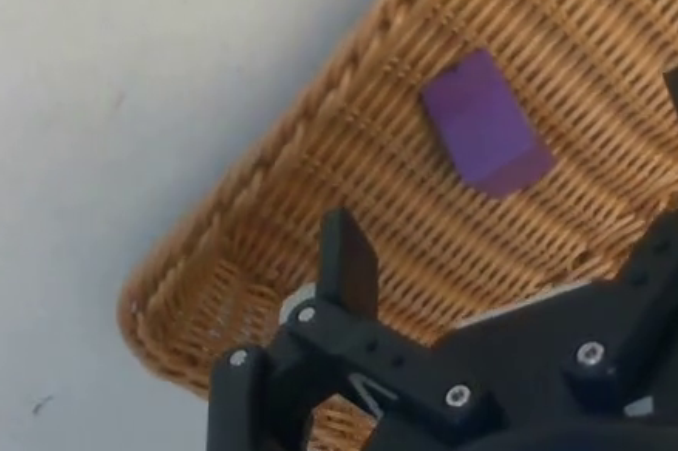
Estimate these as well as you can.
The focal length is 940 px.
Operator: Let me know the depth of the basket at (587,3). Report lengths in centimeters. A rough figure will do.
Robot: 35 cm
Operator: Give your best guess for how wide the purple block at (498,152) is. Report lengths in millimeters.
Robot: 31 mm
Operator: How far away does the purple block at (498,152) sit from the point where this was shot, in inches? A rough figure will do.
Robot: 14 in
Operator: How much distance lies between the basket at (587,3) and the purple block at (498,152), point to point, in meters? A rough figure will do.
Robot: 0.06 m
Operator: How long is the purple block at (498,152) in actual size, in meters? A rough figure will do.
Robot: 0.06 m
